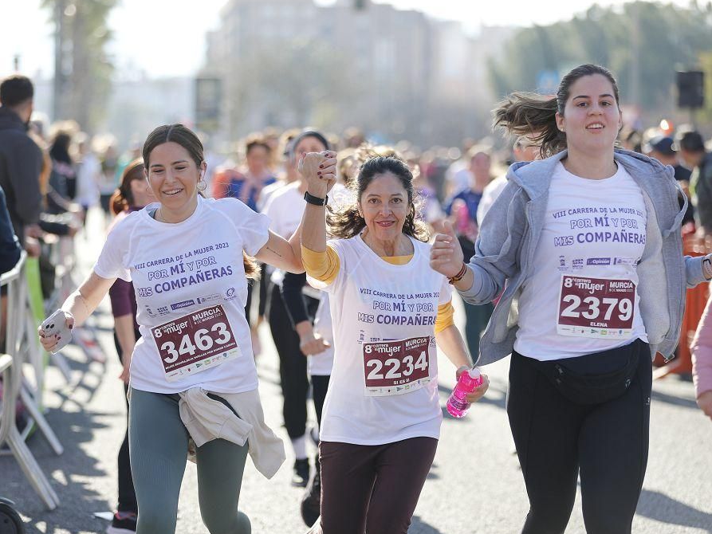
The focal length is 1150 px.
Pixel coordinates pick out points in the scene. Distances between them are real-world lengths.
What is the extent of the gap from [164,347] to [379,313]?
795 mm

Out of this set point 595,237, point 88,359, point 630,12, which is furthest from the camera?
point 630,12

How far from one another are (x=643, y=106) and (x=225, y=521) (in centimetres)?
7407

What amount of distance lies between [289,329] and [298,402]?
0.42 m

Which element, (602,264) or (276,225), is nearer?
(602,264)

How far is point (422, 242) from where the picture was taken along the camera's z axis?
449 cm

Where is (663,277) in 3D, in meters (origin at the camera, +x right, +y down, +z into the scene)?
(1.10, 0.04, 4.12)

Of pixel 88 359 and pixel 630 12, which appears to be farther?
pixel 630 12

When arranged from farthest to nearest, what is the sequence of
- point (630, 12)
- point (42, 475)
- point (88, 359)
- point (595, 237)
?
point (630, 12)
point (88, 359)
point (42, 475)
point (595, 237)

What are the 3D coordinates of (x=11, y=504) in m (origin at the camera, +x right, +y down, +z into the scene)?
(-1.55, 1.07, 5.14)

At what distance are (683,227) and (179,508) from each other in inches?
236

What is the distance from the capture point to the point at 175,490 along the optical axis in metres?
4.06

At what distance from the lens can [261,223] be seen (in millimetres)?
4379

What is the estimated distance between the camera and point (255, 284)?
11.6 m

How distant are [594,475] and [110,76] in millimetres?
65871

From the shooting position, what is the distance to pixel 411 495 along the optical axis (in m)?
4.07

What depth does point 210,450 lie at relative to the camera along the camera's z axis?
4.18 meters

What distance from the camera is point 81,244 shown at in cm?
2403

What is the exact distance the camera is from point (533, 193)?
4.06 metres

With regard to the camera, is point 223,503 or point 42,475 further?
point 42,475

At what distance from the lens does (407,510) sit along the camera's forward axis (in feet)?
13.2

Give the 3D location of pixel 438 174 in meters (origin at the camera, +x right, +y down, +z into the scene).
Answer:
(2.00, -2.22, 27.76)

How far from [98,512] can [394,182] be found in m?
2.78
